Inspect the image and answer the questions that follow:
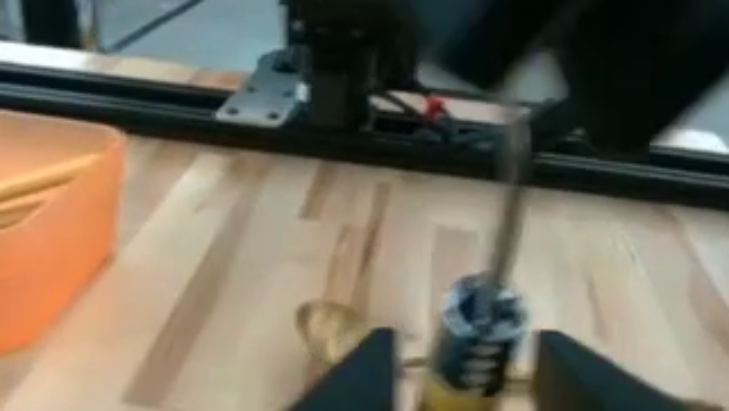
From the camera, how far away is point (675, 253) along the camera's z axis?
1.579 ft

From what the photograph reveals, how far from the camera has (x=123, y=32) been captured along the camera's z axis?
3.326 m

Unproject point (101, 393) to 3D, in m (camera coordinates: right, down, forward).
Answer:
(-0.113, 0.082, 0.320)

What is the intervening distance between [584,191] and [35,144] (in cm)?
37.6

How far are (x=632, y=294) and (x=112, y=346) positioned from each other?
0.291 metres

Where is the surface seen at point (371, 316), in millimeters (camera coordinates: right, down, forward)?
(4, 59, 388)

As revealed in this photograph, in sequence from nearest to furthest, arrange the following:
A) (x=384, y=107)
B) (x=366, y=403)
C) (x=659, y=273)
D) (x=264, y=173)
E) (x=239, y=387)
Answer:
(x=366, y=403), (x=239, y=387), (x=659, y=273), (x=264, y=173), (x=384, y=107)

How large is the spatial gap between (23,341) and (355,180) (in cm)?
25.7

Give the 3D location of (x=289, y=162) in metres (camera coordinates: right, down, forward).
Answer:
(-0.055, -0.032, 0.551)

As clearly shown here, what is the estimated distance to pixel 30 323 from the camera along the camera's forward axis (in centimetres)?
34.0

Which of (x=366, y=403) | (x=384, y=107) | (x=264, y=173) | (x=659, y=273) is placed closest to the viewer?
(x=366, y=403)

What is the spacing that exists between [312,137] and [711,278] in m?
0.294

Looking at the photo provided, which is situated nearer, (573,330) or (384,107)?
(573,330)

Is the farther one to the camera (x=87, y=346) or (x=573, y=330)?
(x=573, y=330)

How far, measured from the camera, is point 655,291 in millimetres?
437

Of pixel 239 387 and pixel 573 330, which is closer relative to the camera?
pixel 239 387

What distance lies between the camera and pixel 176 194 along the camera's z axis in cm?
49.1

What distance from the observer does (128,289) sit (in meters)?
0.390

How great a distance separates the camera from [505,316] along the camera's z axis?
0.088 metres

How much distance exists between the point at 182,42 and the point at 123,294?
3225mm

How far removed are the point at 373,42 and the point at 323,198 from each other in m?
0.123

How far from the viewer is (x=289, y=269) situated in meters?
0.421

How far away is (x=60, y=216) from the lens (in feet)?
1.121
